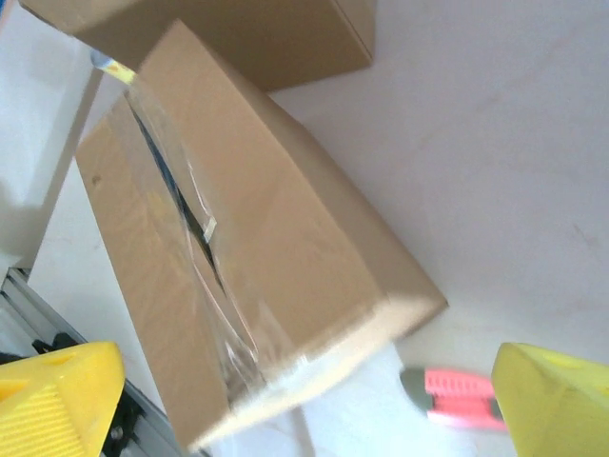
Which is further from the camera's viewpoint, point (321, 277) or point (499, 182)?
point (499, 182)

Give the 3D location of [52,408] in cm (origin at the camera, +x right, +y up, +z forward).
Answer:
(-4.8, -3.5, 7.1)

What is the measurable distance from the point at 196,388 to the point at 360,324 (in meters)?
0.091

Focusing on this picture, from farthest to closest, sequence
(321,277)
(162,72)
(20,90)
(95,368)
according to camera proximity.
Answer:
1. (20,90)
2. (162,72)
3. (321,277)
4. (95,368)

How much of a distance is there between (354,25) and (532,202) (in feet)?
0.661

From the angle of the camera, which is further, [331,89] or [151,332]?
[331,89]

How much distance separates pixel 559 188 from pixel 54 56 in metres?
0.721

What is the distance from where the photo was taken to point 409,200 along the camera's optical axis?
317mm

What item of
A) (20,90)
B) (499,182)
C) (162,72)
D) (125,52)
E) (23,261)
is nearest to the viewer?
(162,72)

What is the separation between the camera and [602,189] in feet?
0.826

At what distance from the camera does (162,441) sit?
1.327 feet

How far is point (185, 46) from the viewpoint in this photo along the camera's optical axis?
0.803ft

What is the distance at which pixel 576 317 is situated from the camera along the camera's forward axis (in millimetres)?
246

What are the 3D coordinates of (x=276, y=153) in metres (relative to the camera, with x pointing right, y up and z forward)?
(-0.013, 0.038, 0.192)

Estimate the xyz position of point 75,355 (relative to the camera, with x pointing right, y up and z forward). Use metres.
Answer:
(-0.050, -0.028, 0.082)

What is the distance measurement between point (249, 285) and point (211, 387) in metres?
0.053

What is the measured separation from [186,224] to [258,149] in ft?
0.193

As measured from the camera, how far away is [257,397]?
6.77 inches

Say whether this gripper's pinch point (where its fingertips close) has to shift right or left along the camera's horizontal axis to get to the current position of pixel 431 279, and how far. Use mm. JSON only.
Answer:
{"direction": "right", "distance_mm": 101}

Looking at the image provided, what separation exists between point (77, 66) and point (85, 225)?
289 millimetres

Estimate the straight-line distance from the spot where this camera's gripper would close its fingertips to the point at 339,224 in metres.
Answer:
0.085

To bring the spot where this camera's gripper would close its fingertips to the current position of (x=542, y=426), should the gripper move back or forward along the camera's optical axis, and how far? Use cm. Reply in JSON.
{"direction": "back", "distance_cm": 1.8}

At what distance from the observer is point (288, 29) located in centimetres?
31.3

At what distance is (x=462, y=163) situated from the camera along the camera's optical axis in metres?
0.301

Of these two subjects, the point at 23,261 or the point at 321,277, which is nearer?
the point at 321,277

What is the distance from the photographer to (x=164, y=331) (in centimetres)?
20.4

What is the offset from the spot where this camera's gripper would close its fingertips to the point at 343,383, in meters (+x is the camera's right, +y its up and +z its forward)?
(0.034, -0.098, 0.222)
